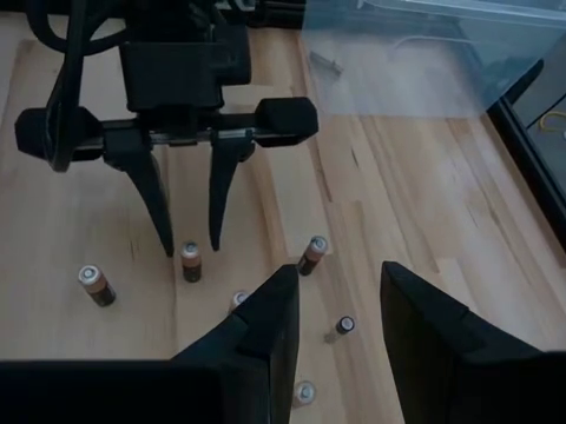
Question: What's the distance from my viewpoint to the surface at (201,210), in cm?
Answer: Depth: 33.3 cm.

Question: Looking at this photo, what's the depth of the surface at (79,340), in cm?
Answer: 26.5 cm or so.

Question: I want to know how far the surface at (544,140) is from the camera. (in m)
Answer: About 1.801 m from the camera.

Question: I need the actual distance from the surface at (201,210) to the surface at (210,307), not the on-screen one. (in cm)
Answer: About 8.6 cm apart.

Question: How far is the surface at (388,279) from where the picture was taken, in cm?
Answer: Approximately 9.4 cm.

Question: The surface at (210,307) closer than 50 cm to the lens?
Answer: yes

